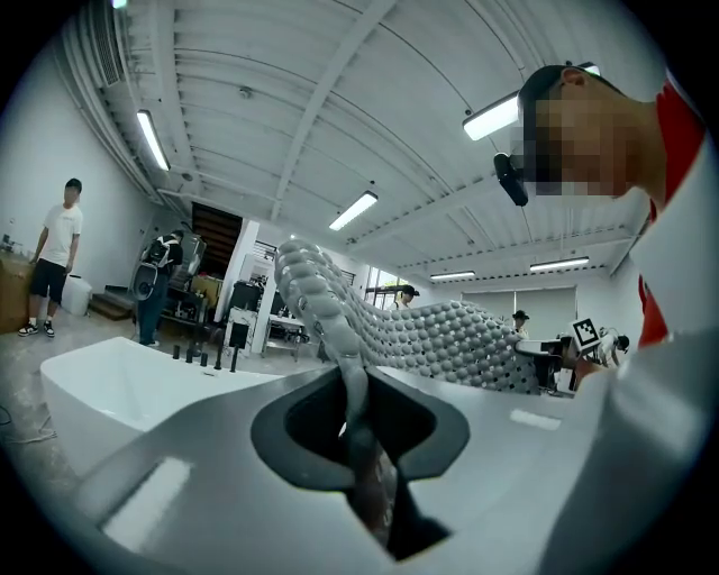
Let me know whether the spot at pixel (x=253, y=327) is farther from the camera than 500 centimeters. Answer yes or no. No
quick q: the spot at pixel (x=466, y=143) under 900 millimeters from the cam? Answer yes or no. No
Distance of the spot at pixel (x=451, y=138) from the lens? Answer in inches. Roughly 70.6 inches from the viewpoint.
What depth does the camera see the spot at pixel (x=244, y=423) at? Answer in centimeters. 5.8 centimeters, roughly.
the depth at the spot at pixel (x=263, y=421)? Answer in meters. The camera is 0.063 meters from the spot at pixel (x=263, y=421).
